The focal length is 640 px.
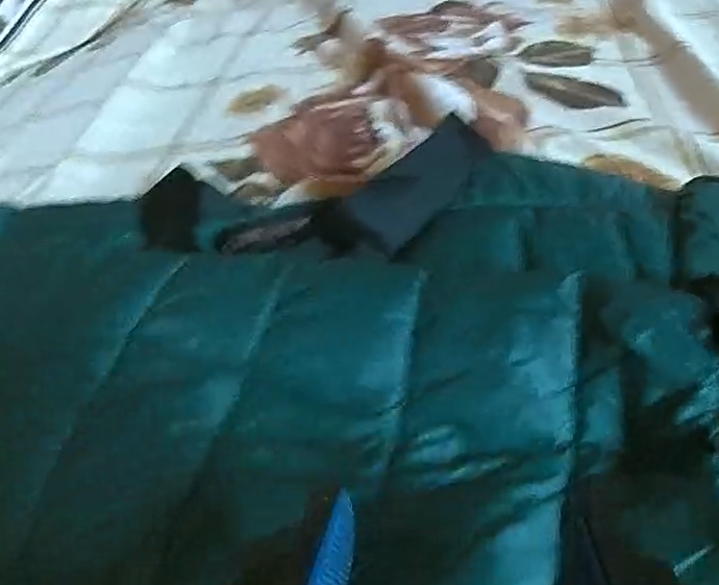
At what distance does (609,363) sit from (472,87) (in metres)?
0.259

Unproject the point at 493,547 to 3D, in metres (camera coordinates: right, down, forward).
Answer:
(0.031, 0.062, 0.144)

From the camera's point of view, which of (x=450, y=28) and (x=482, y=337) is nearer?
(x=482, y=337)

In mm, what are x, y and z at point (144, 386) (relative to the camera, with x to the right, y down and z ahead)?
(-67, 28, 189)

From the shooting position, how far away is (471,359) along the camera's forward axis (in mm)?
175

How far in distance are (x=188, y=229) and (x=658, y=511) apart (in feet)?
0.723

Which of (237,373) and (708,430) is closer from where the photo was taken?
(708,430)

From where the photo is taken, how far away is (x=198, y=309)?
0.208m

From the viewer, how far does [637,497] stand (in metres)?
0.141

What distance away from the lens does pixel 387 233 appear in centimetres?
24.6

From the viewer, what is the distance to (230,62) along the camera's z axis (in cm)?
49.5

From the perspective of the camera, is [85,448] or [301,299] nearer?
[85,448]

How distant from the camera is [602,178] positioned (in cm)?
24.3

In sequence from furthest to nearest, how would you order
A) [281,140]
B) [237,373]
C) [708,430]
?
[281,140], [237,373], [708,430]

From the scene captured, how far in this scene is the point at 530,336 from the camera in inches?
6.83

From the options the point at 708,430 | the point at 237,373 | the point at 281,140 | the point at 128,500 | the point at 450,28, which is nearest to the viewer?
the point at 708,430

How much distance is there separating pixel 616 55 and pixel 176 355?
13.54 inches

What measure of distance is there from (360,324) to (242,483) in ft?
0.191

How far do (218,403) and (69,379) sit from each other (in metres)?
0.058

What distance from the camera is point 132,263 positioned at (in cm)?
23.3

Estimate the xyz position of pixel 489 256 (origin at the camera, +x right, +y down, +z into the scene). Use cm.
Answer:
(4.6, -1.3, 22.8)

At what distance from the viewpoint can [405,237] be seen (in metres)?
0.245

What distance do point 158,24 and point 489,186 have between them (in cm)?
54.2
